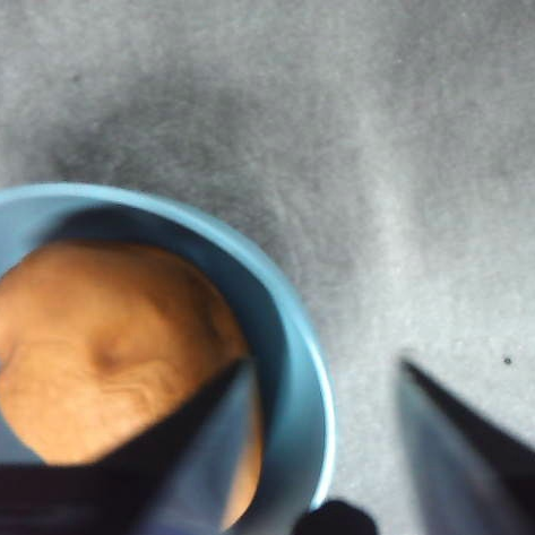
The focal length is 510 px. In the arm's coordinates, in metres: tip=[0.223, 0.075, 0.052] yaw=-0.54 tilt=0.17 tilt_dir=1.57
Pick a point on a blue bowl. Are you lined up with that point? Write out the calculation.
Blue bowl: at (5, 225)
Spot straight below the gripper: (328, 368)
Offset right in the picture ~ -0.082 m
Offset up in the picture ~ 0.036 m
Picture right, in the arm's axes = (cos(yaw), sin(yaw)) = (cos(-0.54), sin(-0.54)) = (0.858, -0.514)
Picture up, in the arm's axes = (-sin(yaw), cos(yaw)) = (0.514, 0.858)
Move = offset right * picture right + offset up * picture up = -0.082 * (0.858, -0.514) + 0.036 * (0.514, 0.858) = (-0.052, 0.073) m
Target = tip + move = (0.223, 0.075) + (-0.052, 0.073) = (0.171, 0.148) m
Length of the move = sqrt((-0.052)**2 + 0.073**2) = 0.090 m
Lined up (within 0.02 m)? 0.090 >= 0.02, so no
